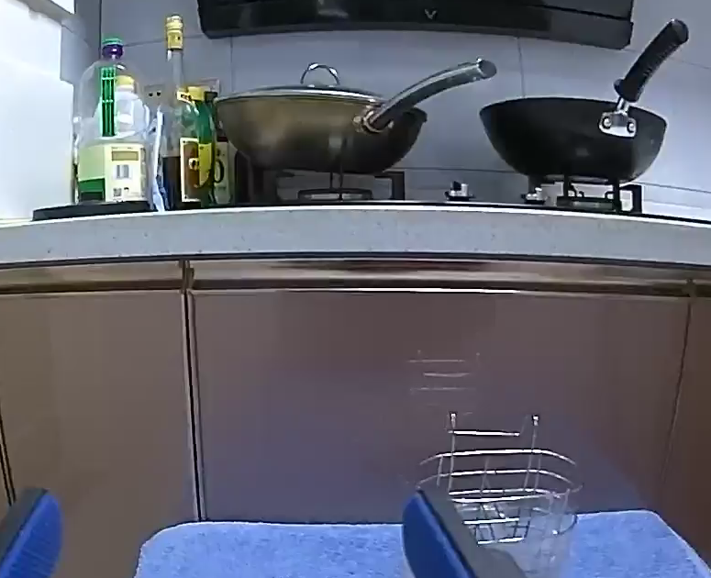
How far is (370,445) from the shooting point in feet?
1.880

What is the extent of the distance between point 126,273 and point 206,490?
25.3 cm

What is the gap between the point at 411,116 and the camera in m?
0.774

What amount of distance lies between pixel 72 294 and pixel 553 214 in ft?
1.650

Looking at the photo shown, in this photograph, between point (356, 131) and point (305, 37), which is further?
point (305, 37)

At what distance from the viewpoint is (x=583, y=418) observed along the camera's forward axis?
0.576 meters

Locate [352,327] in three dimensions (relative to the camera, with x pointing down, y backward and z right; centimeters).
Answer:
(3.7, -55.6, -0.3)

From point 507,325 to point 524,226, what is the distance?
3.94 inches

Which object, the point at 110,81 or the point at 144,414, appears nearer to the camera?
the point at 144,414

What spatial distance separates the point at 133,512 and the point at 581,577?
49.7 centimetres

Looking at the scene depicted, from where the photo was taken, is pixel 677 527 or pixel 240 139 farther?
pixel 240 139

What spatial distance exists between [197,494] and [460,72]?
0.537 metres

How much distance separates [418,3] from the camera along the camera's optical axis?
3.232ft

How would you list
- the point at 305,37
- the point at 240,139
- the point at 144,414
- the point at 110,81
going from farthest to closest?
the point at 305,37
the point at 240,139
the point at 110,81
the point at 144,414

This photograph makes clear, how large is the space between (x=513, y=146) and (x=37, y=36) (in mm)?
706

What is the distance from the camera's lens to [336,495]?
0.580 m

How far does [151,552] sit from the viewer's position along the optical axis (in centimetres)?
49.7

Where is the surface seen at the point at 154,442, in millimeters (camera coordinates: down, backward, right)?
(167, -567, -215)

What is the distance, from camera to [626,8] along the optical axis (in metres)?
0.959

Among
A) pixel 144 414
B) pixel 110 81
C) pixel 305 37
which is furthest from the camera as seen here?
pixel 305 37

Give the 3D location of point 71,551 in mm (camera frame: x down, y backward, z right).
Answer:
(330, -584, -346)

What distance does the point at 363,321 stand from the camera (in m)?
0.556

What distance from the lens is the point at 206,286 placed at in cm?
54.8
